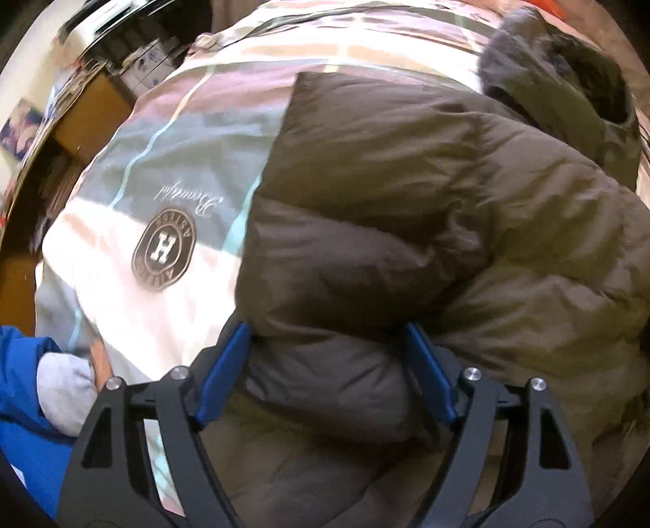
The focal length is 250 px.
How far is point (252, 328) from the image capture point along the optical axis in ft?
0.368

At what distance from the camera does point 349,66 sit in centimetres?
27.5

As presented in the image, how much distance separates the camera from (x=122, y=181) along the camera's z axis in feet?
0.860

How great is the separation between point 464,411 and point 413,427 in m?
0.039

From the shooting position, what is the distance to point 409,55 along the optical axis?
278 millimetres

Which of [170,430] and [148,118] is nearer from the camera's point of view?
[170,430]

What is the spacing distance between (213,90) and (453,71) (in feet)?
1.227

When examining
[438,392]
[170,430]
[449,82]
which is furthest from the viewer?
[449,82]

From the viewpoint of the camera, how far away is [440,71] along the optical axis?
10.16 inches

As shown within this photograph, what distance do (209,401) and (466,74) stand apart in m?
0.454

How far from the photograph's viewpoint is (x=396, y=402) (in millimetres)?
91

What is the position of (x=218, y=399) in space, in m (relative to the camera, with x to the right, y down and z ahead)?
(-0.038, 0.049, 0.073)

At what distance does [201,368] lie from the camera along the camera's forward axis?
7.7cm

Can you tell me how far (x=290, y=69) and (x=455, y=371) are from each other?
15.78 inches

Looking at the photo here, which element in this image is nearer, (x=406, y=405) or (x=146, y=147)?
(x=406, y=405)

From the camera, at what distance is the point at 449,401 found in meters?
0.064

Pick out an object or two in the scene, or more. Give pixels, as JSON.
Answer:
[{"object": "fur-trimmed hood", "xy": [569, 73]}, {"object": "striped bedspread", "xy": [163, 163]}, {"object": "brown padded jacket", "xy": [406, 203]}]

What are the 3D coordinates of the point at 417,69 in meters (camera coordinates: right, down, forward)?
(0.132, -0.274, 0.262)
